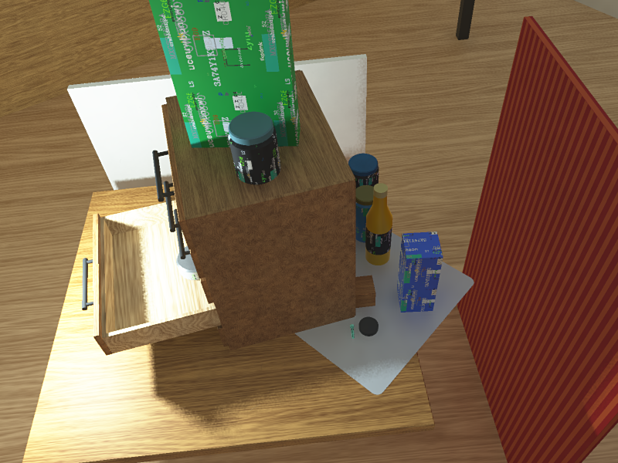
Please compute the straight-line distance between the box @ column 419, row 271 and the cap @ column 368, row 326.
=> ~0.178 m
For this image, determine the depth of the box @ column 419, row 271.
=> ~1.102 m
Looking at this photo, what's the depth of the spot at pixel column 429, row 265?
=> ~1.089 m
